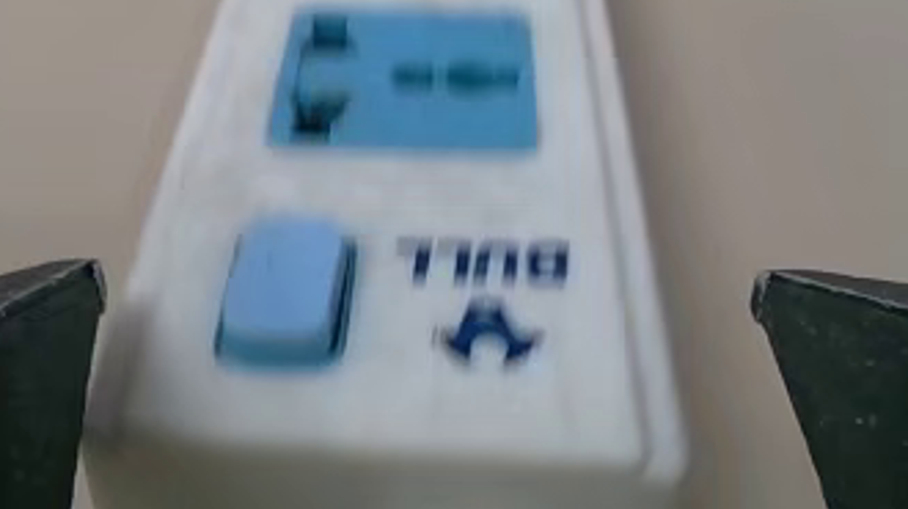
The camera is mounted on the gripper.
(1) If a lidar swept both from the same distance, which of the power strip or the blue switch would it hit with fewer beams?
Solution: the blue switch
(2) If you kept only the pixel columns with index below width / 2, would the blue switch still be visible?
Solution: yes
(3) If the blue switch were laid flat and centered on top of the power strip, would it overhang the edges?
Solution: no
(4) Would the blue switch be in the half of this photo touching the neighbouring image if the neighbour went on the right?
Solution: no
